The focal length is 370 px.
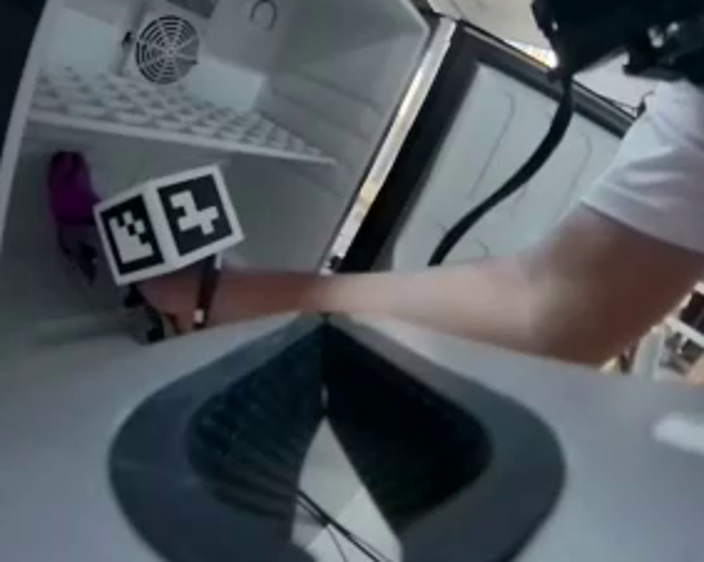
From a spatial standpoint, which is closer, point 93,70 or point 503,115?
point 93,70

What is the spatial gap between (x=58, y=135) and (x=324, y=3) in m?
0.341

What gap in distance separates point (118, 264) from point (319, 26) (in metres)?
0.356

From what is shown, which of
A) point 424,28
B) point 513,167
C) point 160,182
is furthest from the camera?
point 513,167

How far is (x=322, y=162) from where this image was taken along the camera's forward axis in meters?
0.426

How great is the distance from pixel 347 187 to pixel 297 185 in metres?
0.069

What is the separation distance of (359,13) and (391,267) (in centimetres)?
29.3

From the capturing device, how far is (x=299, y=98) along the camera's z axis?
0.420 meters

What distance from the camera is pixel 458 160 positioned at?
1.256ft

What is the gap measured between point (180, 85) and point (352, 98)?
198 mm

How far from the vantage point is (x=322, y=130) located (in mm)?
416

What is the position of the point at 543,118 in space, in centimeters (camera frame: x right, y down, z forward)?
(21.9, -16.6, 36.7)

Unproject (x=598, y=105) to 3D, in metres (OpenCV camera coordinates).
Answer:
(0.284, -0.174, 0.351)

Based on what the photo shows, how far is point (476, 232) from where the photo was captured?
1.397 feet

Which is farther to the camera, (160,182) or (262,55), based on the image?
(262,55)

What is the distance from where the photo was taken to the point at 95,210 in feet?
0.776

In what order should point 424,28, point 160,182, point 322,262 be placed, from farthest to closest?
1. point 322,262
2. point 424,28
3. point 160,182

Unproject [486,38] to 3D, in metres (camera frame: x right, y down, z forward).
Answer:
(0.147, -0.238, 0.319)

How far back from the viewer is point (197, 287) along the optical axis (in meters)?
0.271

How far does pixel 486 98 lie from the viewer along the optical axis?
0.352m

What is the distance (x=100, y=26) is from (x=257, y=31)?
0.196m

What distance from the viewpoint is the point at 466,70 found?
33.4 centimetres
